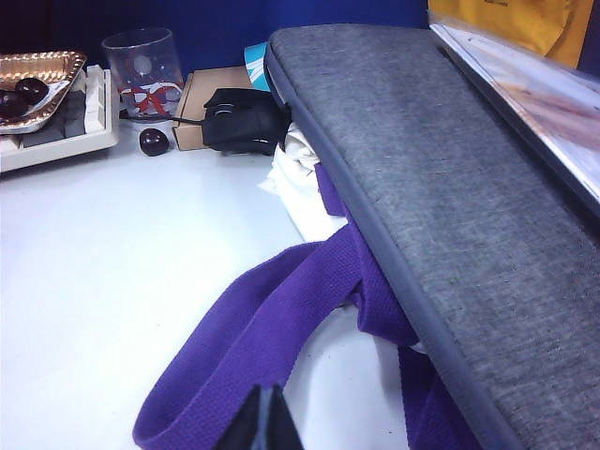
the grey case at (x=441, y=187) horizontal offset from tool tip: Right by 77 millimeters.
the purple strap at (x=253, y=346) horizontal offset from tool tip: Left by 18 millimeters.
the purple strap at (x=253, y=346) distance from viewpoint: 205 millimeters.
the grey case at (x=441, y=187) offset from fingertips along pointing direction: 141 millimeters.
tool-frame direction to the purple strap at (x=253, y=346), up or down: Down.
